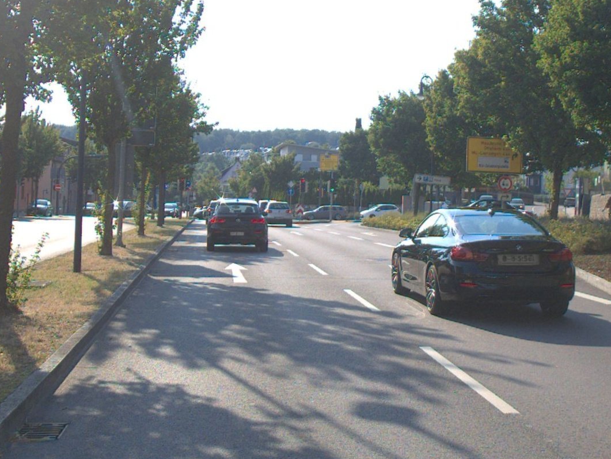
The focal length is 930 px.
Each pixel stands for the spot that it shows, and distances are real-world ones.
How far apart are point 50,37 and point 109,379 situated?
13.0 feet

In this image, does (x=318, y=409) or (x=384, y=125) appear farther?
(x=384, y=125)

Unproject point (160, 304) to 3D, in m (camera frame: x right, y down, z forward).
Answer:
(-2.06, 1.02, 13.21)

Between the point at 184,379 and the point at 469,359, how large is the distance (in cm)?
292

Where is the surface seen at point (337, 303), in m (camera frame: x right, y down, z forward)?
(0.48, 1.04, 13.88)

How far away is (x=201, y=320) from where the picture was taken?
11.6 metres

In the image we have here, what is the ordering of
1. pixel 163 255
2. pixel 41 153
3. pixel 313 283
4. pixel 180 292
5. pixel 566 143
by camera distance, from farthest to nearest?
1. pixel 41 153
2. pixel 566 143
3. pixel 163 255
4. pixel 313 283
5. pixel 180 292

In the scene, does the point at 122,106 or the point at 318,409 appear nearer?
the point at 318,409

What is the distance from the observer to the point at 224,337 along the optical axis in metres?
10.2

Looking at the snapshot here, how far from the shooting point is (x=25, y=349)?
8284mm

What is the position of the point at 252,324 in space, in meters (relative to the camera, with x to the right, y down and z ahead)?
(-0.65, 1.11, 11.47)

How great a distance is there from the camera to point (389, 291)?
15809mm

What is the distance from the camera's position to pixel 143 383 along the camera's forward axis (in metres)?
7.64

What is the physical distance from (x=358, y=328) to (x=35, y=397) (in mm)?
5135

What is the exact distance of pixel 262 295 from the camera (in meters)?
14.7

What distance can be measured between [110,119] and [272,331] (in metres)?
11.5

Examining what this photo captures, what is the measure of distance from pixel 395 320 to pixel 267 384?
4502 mm

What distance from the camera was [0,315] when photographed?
1008 centimetres

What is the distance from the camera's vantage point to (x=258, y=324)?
11.4m

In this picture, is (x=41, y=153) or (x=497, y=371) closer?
(x=497, y=371)

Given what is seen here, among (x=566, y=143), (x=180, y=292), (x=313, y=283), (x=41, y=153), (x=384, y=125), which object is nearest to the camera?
(x=180, y=292)

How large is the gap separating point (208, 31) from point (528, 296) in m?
12.7

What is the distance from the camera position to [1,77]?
31.5ft
